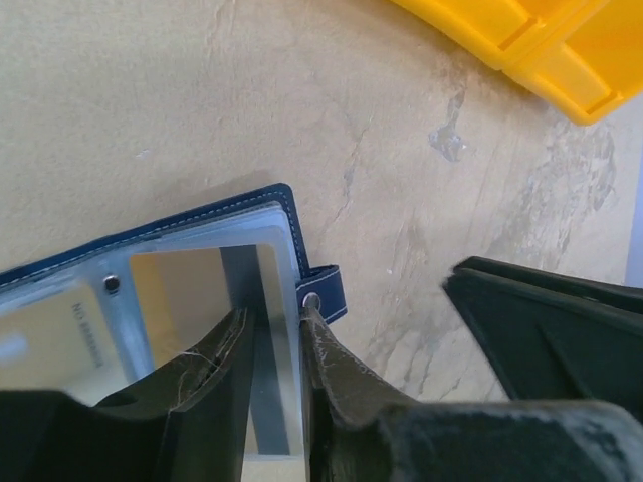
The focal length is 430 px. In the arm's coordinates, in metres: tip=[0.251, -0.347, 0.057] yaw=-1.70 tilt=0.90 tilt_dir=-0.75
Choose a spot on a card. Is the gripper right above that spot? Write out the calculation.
Card: at (195, 283)
Where the gripper would land: (217, 292)
Gap right in the picture ~ -0.014 m
Gap up in the picture ~ 0.008 m
Picture right, in the arm's axes = (cos(yaw), sin(yaw)) = (cos(-1.70), sin(-1.70)) = (-0.129, -0.992)
Picture up, in the arm's axes = (-sin(yaw), cos(yaw)) = (0.992, -0.129)
Move = gap right * picture right + gap up * picture up = -0.014 * (-0.129, -0.992) + 0.008 * (0.992, -0.129) = (0.010, 0.013) m
New position = tip + move = (0.251, -0.347) + (0.010, 0.013) = (0.261, -0.334) m
Length of the move = sqrt(0.010**2 + 0.013**2) = 0.016 m
Lined up (within 0.02 m)? 0.016 < 0.02, so yes
